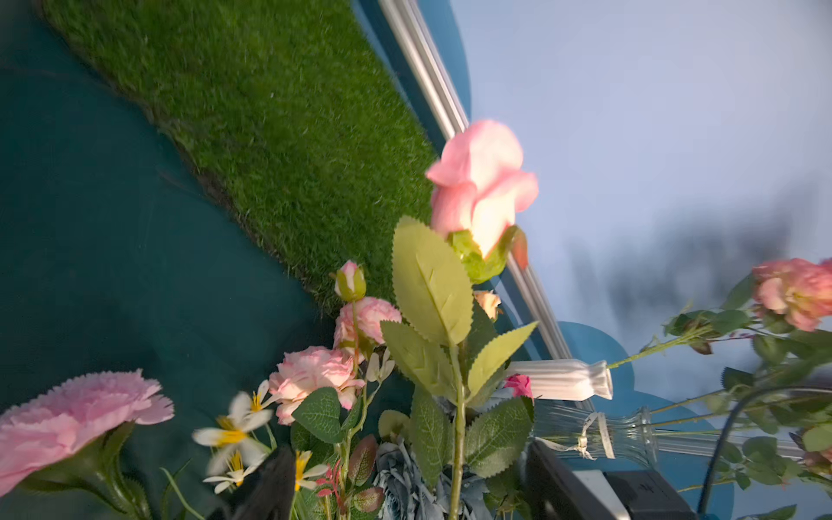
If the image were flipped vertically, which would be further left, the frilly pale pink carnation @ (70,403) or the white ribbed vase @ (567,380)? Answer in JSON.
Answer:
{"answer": "the frilly pale pink carnation"}
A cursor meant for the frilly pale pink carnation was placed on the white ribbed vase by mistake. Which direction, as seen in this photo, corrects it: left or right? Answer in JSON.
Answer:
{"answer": "left"}
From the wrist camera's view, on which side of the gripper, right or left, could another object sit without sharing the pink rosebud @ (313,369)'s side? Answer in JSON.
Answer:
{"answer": "right"}
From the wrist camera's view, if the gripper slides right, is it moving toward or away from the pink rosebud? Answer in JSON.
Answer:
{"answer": "away from"}
